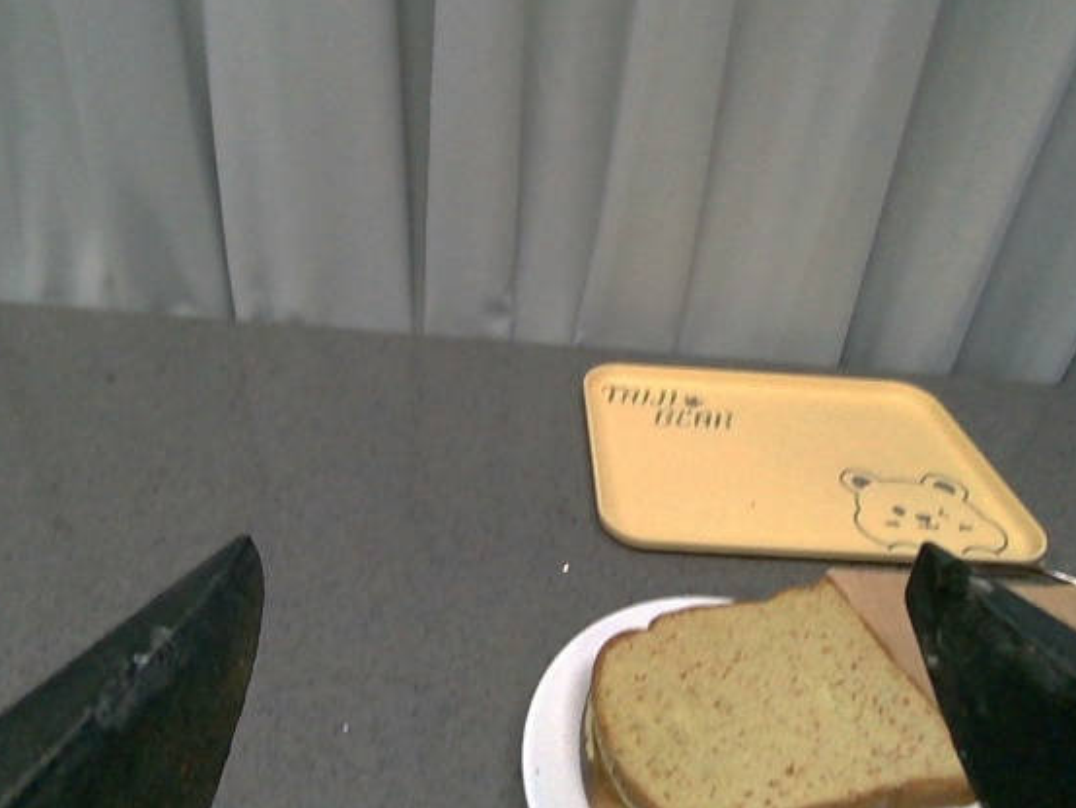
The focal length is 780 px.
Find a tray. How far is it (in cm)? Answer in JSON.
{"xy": [726, 462], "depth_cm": 60.3}
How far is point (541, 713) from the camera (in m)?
0.369
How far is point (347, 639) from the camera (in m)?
0.436
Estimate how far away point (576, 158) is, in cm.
64.9
